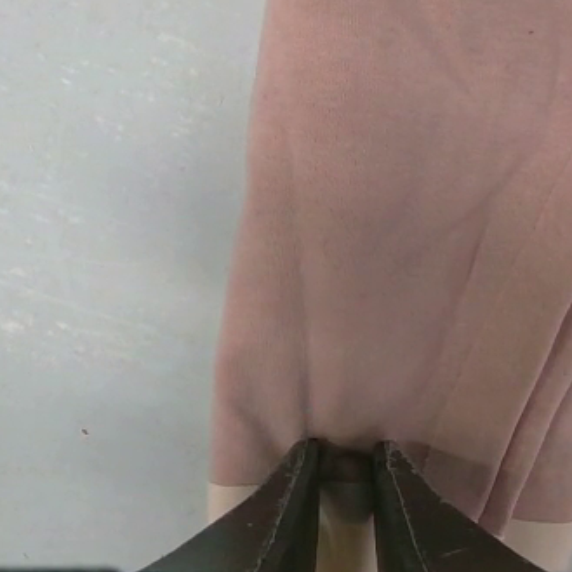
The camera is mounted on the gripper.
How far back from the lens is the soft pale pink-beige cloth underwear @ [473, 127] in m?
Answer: 0.134
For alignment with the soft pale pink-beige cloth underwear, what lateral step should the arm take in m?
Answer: 0.026 to the right
